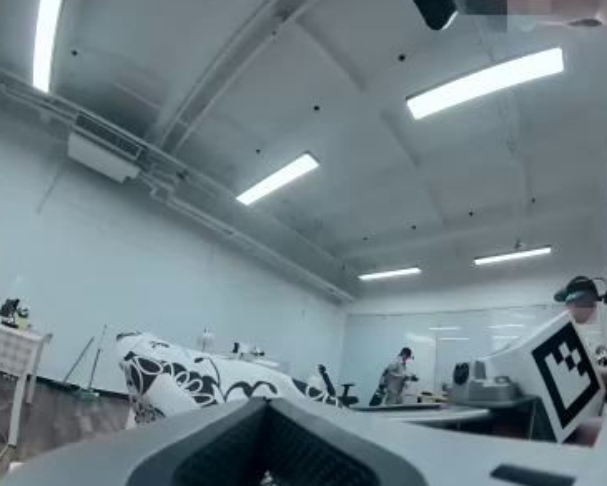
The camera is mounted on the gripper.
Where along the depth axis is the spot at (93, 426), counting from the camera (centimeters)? roughly 141.5 cm
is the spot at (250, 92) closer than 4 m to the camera yes
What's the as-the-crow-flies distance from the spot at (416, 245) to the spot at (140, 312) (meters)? roughly 5.181 m
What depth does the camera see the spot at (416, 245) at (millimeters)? roughly 5115 mm
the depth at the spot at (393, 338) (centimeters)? roughly 538.5 cm
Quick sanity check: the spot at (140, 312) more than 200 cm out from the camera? yes
